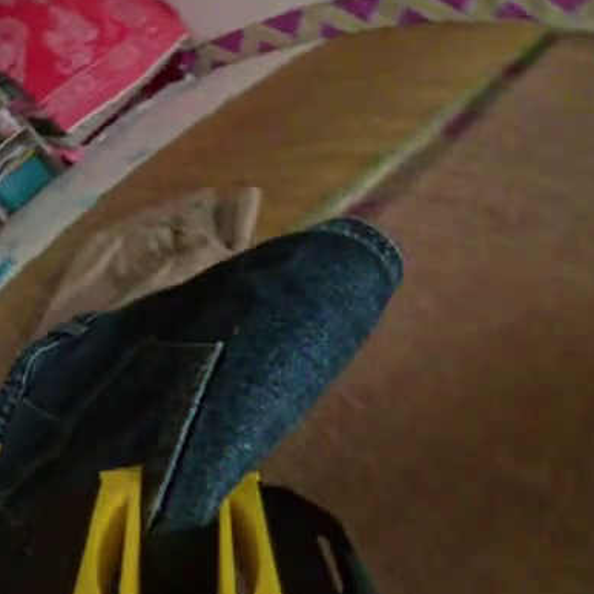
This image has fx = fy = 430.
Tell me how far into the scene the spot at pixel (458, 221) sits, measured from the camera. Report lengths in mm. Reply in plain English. From the viewpoint of this photo, the spot at pixel (458, 221) is 588 millimetres away.
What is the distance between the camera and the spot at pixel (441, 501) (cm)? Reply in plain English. From the viewpoint of this photo, the spot at pixel (441, 501) is 32 centimetres away.
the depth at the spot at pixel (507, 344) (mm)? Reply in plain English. From the lens, the spot at pixel (507, 344) is about 417 millimetres away.
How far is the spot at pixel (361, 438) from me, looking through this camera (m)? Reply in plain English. In camera coordinates, the spot at pixel (361, 438) has a depth of 0.39 metres.
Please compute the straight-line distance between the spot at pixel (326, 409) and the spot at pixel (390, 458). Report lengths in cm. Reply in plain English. The distance from the spot at pixel (326, 409) to the spot at pixel (390, 458) is 9 centimetres.
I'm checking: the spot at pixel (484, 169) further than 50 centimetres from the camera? yes
